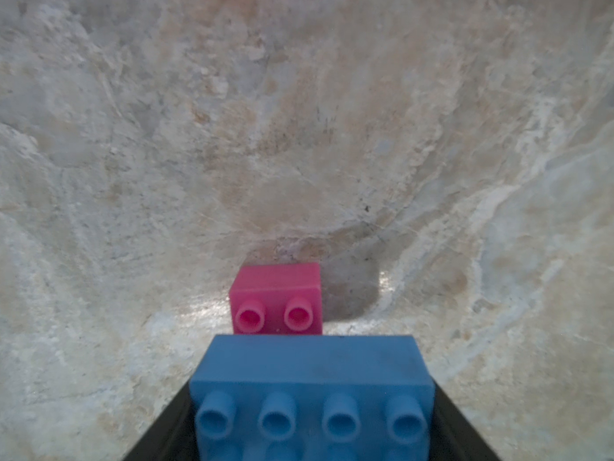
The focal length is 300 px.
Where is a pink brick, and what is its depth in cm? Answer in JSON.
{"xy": [276, 297], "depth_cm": 10.0}
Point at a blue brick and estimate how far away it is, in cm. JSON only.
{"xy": [312, 377], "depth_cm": 7.7}
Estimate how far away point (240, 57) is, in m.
0.101
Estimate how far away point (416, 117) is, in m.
0.106
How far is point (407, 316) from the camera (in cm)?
12.7
